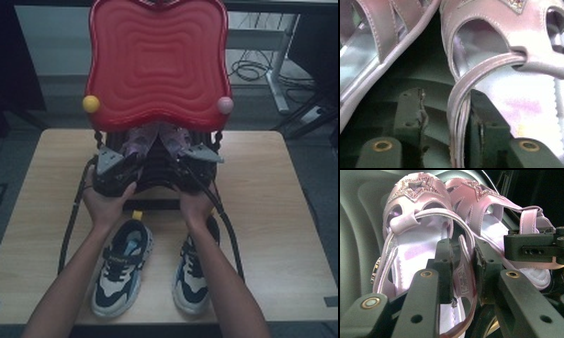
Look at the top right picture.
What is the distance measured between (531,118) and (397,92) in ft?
0.286

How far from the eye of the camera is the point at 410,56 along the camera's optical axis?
17.3 centimetres

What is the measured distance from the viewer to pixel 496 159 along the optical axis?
79 mm

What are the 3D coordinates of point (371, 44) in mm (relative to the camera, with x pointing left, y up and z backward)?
(56, 28, -161)

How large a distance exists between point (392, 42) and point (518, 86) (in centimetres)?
7.6

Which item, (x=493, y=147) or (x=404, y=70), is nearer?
(x=493, y=147)

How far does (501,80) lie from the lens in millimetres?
134

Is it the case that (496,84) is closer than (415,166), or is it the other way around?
(415,166)

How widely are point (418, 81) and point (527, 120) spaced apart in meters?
0.075

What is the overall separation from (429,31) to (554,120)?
0.102 m

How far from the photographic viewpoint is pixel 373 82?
0.145 m

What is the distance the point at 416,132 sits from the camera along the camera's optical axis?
0.238 ft

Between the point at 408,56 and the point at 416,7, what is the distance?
0.038m

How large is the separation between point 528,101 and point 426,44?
82 mm

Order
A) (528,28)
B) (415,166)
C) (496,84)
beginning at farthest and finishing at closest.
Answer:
(496,84), (528,28), (415,166)

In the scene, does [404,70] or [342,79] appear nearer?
[342,79]

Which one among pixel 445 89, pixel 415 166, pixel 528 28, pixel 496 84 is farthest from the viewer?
pixel 445 89

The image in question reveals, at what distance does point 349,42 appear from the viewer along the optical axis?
173 mm

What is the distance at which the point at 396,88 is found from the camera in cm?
16.5

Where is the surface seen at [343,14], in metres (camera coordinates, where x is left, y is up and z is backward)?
(0.080, 0.052, -0.170)

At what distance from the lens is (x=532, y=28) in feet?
0.308

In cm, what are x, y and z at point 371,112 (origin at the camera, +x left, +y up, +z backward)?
(5.7, -2.0, -16.1)

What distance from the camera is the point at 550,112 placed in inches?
4.84
